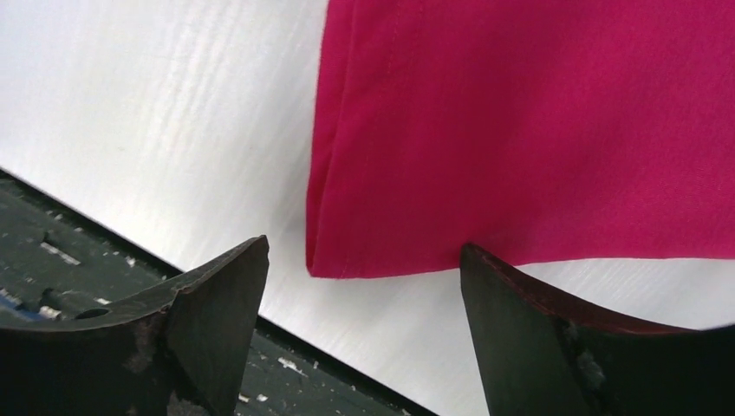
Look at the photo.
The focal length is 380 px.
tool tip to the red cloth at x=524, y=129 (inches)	3
